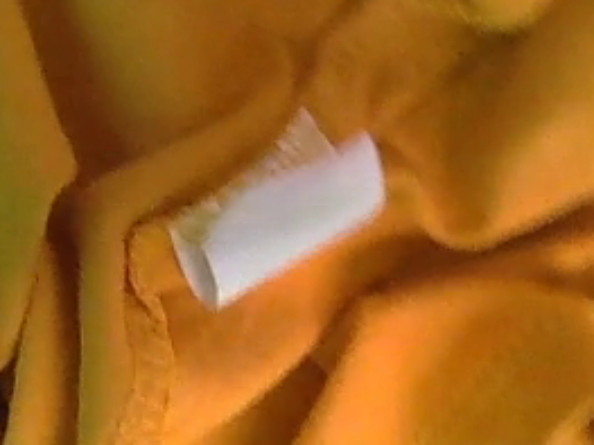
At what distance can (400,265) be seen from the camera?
15.7 cm

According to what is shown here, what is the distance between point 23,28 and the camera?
128mm

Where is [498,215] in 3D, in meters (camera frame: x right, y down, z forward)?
(0.033, -0.001, 0.149)

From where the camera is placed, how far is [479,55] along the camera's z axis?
0.147 meters

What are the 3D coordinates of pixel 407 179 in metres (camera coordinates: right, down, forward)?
(0.018, -0.007, 0.149)

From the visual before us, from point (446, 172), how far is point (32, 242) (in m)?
0.068

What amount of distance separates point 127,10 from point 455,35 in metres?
0.052

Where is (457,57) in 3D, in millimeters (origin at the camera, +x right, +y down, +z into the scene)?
(26, -27, 147)

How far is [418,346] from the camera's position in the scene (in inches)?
6.19

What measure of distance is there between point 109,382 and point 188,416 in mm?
16

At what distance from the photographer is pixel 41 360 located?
13.1cm

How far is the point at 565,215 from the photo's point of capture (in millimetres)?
159

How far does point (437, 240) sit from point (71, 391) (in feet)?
0.222

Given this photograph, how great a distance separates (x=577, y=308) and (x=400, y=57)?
0.175 ft

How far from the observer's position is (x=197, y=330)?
138 mm

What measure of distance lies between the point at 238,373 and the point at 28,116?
51 mm

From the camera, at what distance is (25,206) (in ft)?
0.415

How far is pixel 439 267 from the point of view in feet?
0.522
